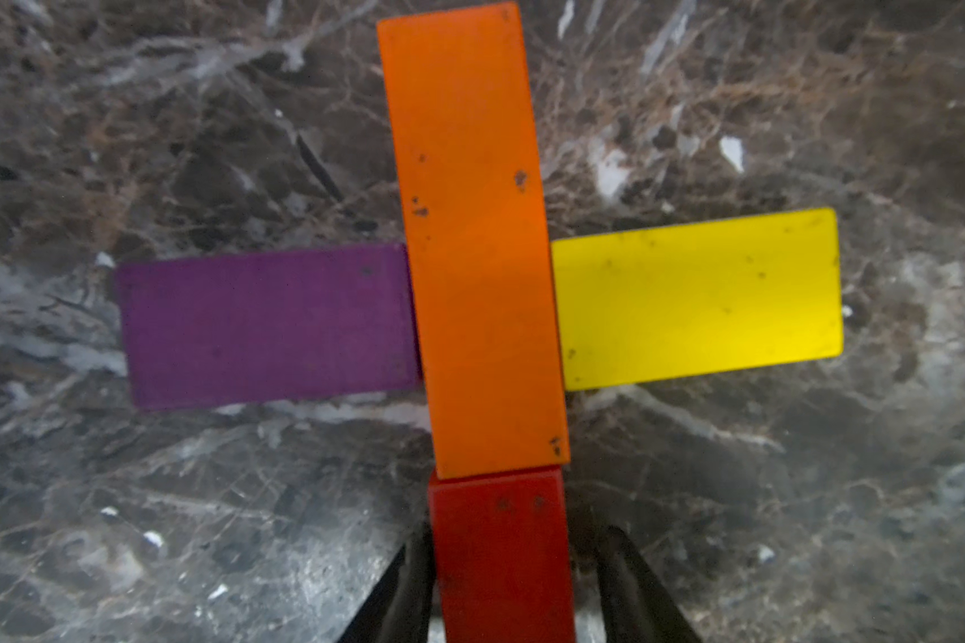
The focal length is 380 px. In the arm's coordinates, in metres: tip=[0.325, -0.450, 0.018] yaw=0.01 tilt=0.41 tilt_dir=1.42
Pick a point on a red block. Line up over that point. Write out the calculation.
Red block: at (499, 517)
Where the gripper would land: (510, 544)
Error right in the picture ~ -0.003 m
Error up in the picture ~ 0.014 m
Picture right, in the arm's axes = (cos(yaw), sin(yaw)) = (cos(0.01), sin(0.01)) = (1.000, 0.010)
Picture up, in the arm's axes = (-sin(yaw), cos(yaw)) = (-0.010, 1.000)
Move = error right * picture right + error up * picture up = -0.003 * (1.000, 0.010) + 0.014 * (-0.010, 1.000) = (-0.003, 0.014) m
Target = tip + move = (0.325, -0.450) + (-0.003, 0.014) = (0.322, -0.436) m
Length of the move = sqrt((-0.003)**2 + 0.014**2) = 0.014 m
Lined up before moving (within 0.02 m)? 0.014 < 0.02, so yes
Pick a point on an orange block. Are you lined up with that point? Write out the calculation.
Orange block: at (453, 60)
Where the gripper would land: (510, 544)
Error right in the picture ~ -0.011 m
Error up in the picture ~ 0.101 m
Picture right, in the arm's axes = (cos(yaw), sin(yaw)) = (cos(0.01), sin(0.01)) = (1.000, 0.010)
Picture up, in the arm's axes = (-sin(yaw), cos(yaw)) = (-0.010, 1.000)
Move = error right * picture right + error up * picture up = -0.011 * (1.000, 0.010) + 0.101 * (-0.010, 1.000) = (-0.012, 0.101) m
Target = tip + move = (0.325, -0.450) + (-0.012, 0.101) = (0.313, -0.349) m
Length of the move = sqrt((-0.012)**2 + 0.101**2) = 0.102 m
Lined up (within 0.02 m)? 0.102 >= 0.02, so no
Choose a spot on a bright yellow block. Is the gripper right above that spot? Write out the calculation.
Bright yellow block: at (714, 295)
Where the gripper would land: (510, 544)
Error right in the picture ~ 0.043 m
Error up in the picture ~ 0.058 m
Picture right, in the arm's axes = (cos(yaw), sin(yaw)) = (cos(0.01), sin(0.01)) = (1.000, 0.010)
Picture up, in the arm's axes = (-sin(yaw), cos(yaw)) = (-0.010, 1.000)
Move = error right * picture right + error up * picture up = 0.043 * (1.000, 0.010) + 0.058 * (-0.010, 1.000) = (0.042, 0.058) m
Target = tip + move = (0.325, -0.450) + (0.042, 0.058) = (0.367, -0.392) m
Length of the move = sqrt(0.042**2 + 0.058**2) = 0.072 m
Lined up (within 0.02 m)? 0.072 >= 0.02, so no
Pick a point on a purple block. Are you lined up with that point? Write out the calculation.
Purple block: at (272, 326)
Where the gripper would land: (510, 544)
Error right in the picture ~ -0.048 m
Error up in the picture ~ 0.051 m
Picture right, in the arm's axes = (cos(yaw), sin(yaw)) = (cos(0.01), sin(0.01)) = (1.000, 0.010)
Picture up, in the arm's axes = (-sin(yaw), cos(yaw)) = (-0.010, 1.000)
Move = error right * picture right + error up * picture up = -0.048 * (1.000, 0.010) + 0.051 * (-0.010, 1.000) = (-0.049, 0.051) m
Target = tip + move = (0.325, -0.450) + (-0.049, 0.051) = (0.276, -0.399) m
Length of the move = sqrt((-0.049)**2 + 0.051**2) = 0.071 m
Lined up (within 0.02 m)? 0.071 >= 0.02, so no
